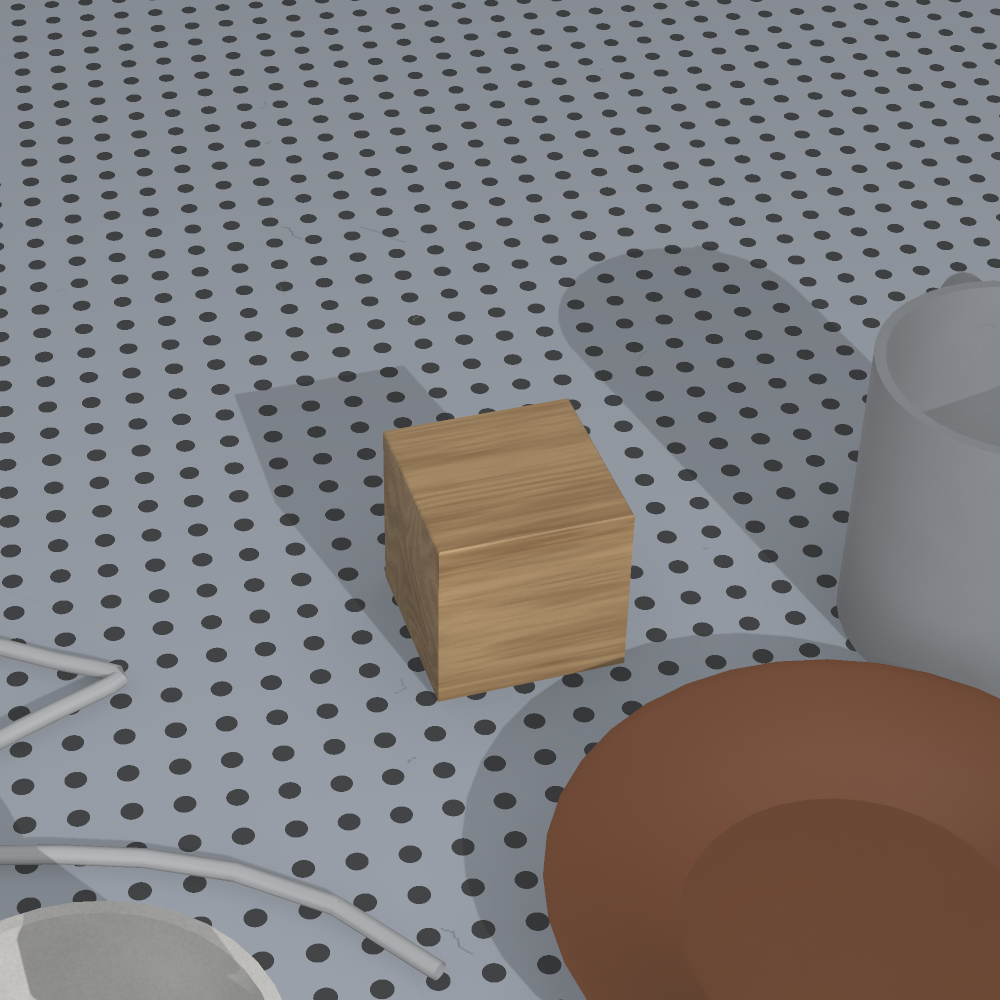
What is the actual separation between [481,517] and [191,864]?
0.373 feet

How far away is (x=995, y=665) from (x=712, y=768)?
0.083 m

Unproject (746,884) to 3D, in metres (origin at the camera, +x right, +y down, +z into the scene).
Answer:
(0.060, 0.094, 0.552)

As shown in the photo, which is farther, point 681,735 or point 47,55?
point 47,55

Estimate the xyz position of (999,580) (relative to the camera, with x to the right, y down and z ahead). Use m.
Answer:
(0.127, 0.020, 0.576)

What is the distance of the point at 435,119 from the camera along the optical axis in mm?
840

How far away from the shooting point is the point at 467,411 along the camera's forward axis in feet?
2.306

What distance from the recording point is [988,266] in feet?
2.529

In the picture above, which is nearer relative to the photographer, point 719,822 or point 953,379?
point 719,822

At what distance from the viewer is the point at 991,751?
572 mm

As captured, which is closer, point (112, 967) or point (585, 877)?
point (112, 967)

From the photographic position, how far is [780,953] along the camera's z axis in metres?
0.536

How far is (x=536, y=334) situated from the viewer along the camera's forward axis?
28.95 inches

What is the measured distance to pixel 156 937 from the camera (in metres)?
0.446

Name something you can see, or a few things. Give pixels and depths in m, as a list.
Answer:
- mug [930, 491]: 0.570 m

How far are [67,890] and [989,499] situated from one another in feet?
0.806

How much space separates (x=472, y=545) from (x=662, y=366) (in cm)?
17.0

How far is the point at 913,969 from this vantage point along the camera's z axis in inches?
20.98
